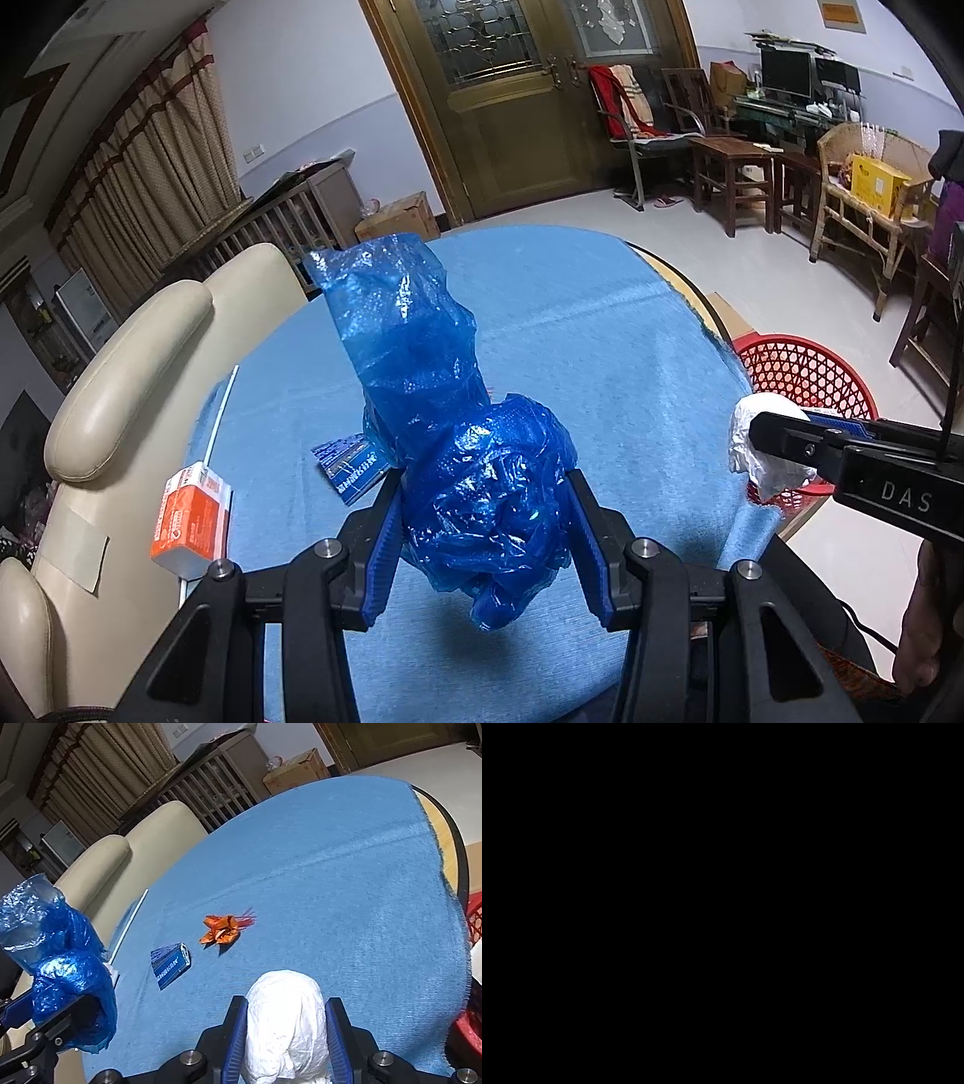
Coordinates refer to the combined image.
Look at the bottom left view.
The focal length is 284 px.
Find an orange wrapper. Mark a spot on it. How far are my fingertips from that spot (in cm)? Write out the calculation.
Where the fingertips would meet: pixel (285, 1004), depth: about 12.9 cm
Orange wrapper: pixel (224, 928), depth: about 40.0 cm
Forward = object depth - fingertip depth = 40.0 - 12.9 = 27.1 cm
Right of the fingertips: about -8.5 cm
Down from the fingertips: about -3.4 cm
Distance = sqrt(forward^2 + right^2 + down^2) = sqrt(27.1^2 + (-8.5)^2 + (-3.4)^2) = 28.6 cm
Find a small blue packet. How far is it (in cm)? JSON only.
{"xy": [170, 966], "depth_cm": 42.6}
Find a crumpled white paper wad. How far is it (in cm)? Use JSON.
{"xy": [284, 1032], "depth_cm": 9.7}
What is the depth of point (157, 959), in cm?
44.1
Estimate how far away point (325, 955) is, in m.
0.297
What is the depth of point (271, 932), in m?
0.372
